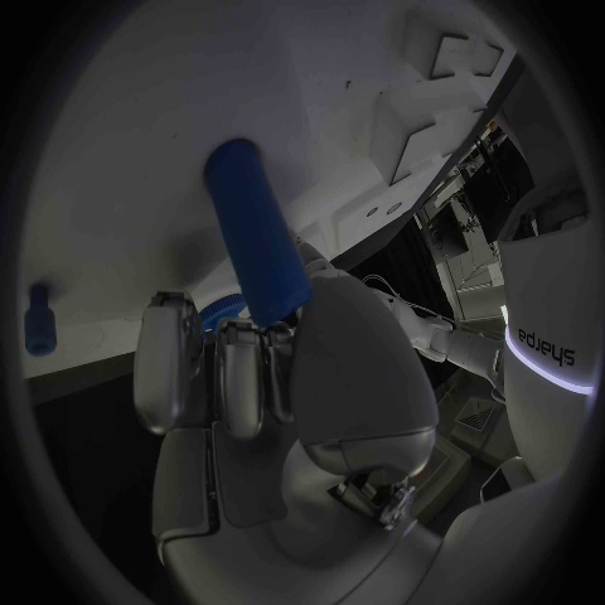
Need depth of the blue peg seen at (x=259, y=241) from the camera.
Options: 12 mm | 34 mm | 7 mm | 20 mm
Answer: 34 mm
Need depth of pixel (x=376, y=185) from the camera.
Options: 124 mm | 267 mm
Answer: 124 mm
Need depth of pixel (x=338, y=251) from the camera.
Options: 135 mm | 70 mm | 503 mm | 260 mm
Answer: 260 mm
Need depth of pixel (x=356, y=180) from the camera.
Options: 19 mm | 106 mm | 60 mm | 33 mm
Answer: 106 mm
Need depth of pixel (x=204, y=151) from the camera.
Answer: 31 mm.
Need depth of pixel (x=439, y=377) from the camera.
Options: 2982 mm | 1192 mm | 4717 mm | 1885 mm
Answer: 1192 mm
